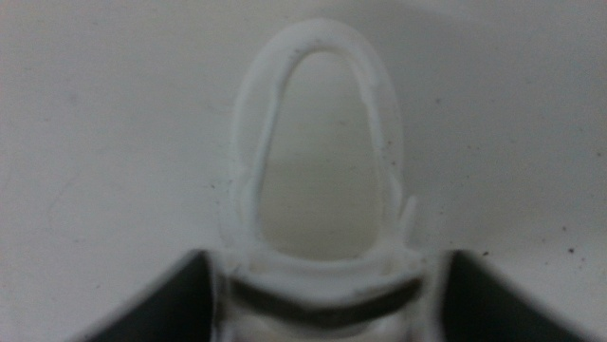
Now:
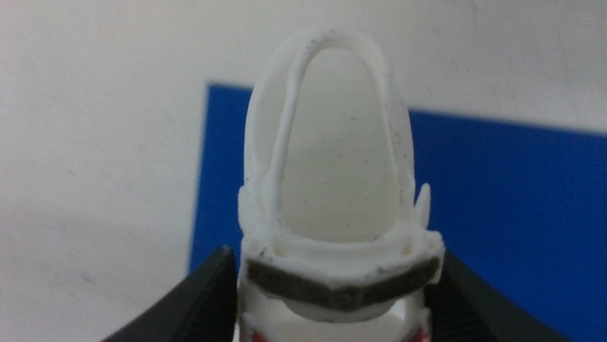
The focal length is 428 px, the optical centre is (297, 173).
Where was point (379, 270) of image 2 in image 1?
moved
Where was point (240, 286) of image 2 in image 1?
on the gripper
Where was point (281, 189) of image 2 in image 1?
moved
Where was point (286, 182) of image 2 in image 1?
moved
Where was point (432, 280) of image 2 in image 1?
on the gripper
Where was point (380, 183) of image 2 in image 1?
moved
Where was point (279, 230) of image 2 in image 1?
moved
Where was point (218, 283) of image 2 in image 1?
on the gripper
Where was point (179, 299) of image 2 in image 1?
on the gripper
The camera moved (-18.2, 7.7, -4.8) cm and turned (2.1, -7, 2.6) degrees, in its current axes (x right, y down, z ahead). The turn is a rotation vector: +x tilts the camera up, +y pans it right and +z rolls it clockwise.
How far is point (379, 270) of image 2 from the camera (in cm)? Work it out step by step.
Same point in image 1: it moved, so can't triangulate
Estimated depth ≈ 9.8 cm
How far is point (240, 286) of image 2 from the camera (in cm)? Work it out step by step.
Same point in image 1: it moves with the camera, so can't triangulate
Estimated depth ≈ 10.8 cm
